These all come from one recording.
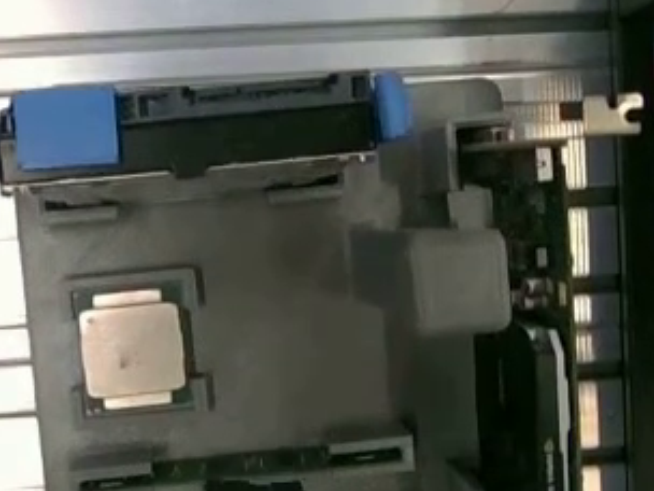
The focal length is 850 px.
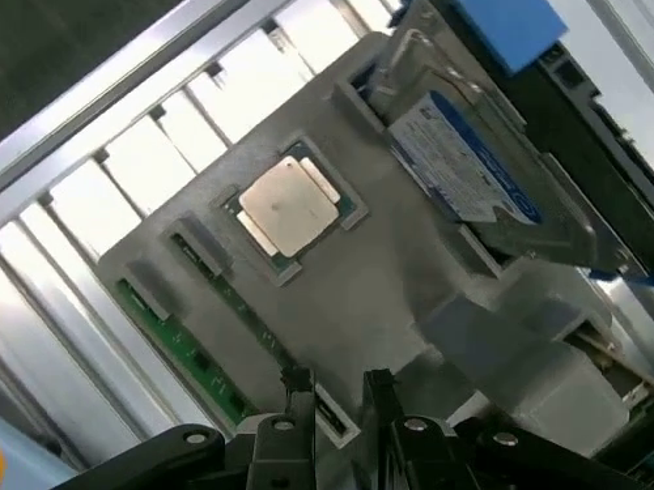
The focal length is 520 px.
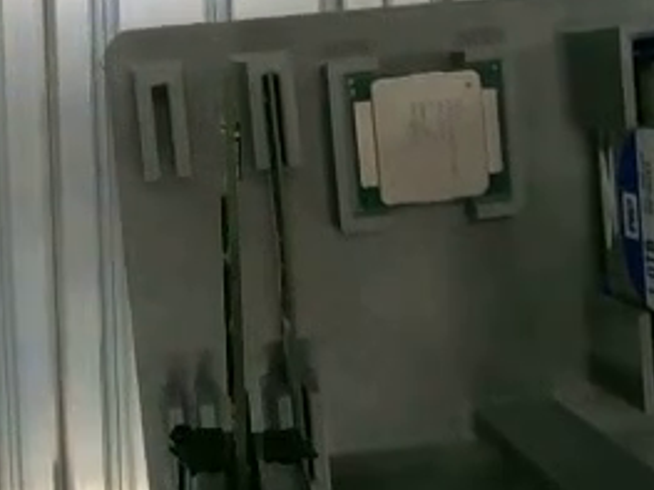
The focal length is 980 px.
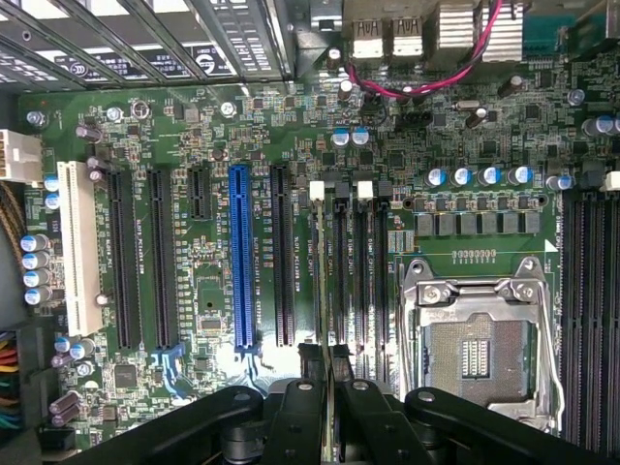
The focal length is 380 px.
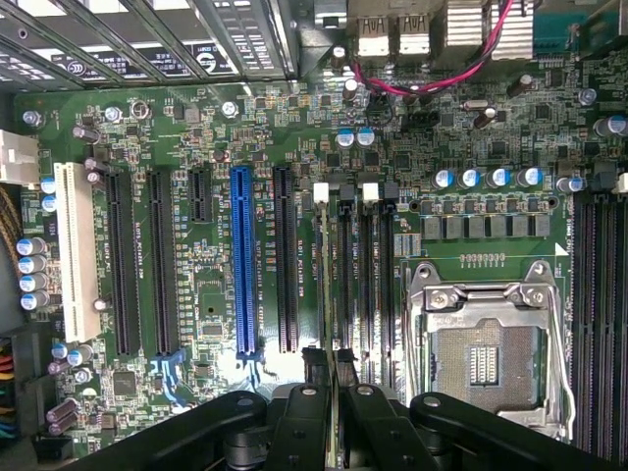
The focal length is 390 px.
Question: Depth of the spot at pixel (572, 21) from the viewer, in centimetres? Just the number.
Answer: 17.2

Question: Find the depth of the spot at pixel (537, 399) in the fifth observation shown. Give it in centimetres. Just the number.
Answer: 18.9

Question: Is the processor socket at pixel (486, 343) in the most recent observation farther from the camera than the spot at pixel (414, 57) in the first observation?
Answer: no

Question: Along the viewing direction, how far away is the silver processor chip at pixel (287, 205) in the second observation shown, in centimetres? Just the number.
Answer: 26.9

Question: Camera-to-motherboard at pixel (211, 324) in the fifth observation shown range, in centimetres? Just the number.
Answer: 19.6

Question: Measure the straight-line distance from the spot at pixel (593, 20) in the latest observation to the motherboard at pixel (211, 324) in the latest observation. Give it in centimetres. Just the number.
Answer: 22.8

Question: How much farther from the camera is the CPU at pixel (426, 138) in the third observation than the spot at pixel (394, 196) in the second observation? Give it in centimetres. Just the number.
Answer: 4.8

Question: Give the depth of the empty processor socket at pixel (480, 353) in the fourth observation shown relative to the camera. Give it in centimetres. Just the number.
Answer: 19.2

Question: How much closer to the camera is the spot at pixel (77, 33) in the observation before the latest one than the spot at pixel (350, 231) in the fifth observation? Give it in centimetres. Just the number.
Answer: 5.0

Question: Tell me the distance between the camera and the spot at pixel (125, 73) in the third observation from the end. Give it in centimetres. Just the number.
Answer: 32.4

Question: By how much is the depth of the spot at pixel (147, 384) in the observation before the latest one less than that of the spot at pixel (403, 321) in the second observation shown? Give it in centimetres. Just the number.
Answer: 8.9

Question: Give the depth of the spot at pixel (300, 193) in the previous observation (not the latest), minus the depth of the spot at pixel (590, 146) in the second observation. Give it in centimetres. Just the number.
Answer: 5.4

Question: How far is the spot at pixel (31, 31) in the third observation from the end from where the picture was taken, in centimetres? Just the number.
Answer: 32.3

